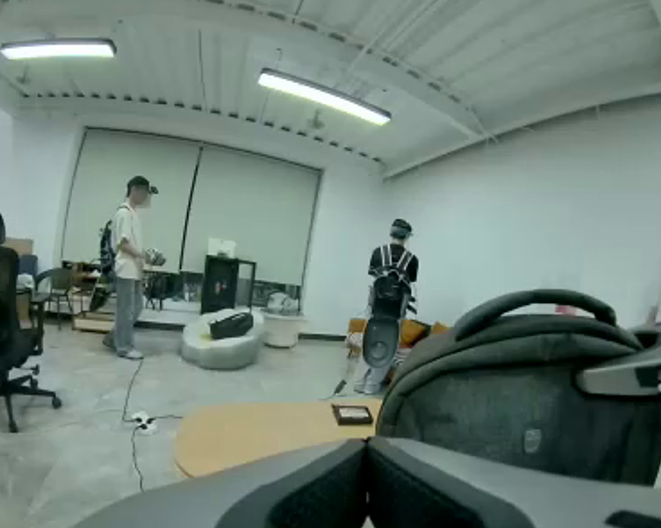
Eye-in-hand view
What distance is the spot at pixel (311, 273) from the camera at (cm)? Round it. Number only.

372

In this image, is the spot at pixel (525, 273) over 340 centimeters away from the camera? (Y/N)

N.

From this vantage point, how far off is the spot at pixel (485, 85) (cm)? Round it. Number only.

184

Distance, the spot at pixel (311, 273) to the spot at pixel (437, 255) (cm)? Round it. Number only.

170

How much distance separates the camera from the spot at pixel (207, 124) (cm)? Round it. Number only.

316

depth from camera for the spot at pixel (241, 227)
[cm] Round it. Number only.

350

